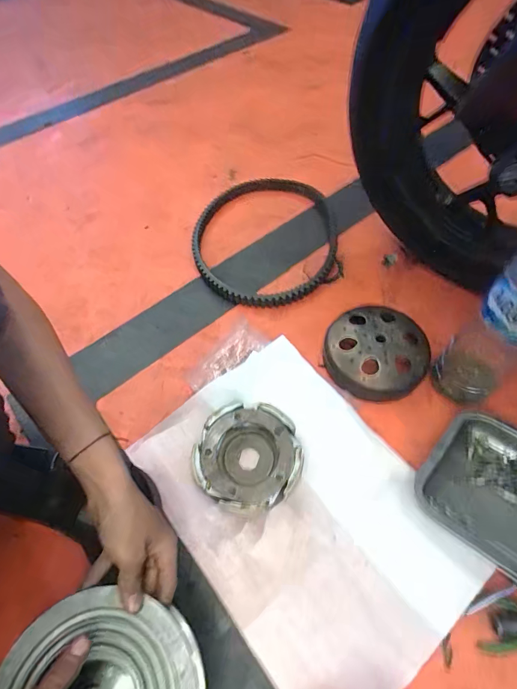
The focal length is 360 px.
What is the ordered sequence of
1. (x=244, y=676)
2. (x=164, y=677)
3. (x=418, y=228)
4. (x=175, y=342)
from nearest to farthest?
(x=164, y=677) → (x=244, y=676) → (x=175, y=342) → (x=418, y=228)

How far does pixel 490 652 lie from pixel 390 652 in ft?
0.364

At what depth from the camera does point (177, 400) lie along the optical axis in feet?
1.815

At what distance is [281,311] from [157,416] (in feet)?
0.875

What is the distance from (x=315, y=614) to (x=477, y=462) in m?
0.281

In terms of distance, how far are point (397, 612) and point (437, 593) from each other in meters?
0.050

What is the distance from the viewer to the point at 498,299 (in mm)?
382

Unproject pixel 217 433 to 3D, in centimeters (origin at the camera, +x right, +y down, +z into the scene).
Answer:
(-5.6, 12.2, 49.6)

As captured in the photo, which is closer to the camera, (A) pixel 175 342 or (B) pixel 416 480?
(B) pixel 416 480

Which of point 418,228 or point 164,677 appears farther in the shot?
point 418,228

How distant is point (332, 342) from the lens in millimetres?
552

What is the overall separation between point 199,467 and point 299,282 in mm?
359

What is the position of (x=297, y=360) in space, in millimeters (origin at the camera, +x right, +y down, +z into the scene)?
(59, 24, 540)

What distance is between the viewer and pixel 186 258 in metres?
0.749

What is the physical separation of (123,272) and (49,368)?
44.1 centimetres

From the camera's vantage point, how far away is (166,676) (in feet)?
1.032

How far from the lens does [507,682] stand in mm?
382

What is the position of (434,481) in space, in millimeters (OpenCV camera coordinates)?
(222, 173, 457)

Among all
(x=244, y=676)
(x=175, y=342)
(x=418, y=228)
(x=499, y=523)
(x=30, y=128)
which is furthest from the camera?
(x=30, y=128)

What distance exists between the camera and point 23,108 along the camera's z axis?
127.8 cm

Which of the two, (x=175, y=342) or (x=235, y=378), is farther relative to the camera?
(x=175, y=342)

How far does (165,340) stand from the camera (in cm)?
62.3

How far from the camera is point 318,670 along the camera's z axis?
1.248 ft
